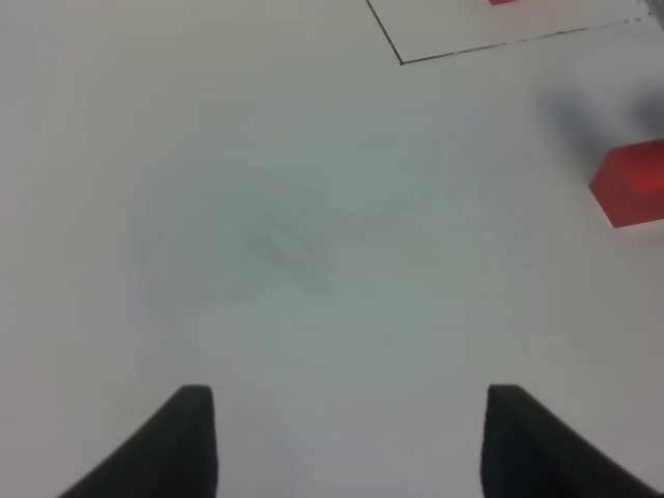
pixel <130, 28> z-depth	55.1 centimetres
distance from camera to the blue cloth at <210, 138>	no blue cloth visible
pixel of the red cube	<633, 182>
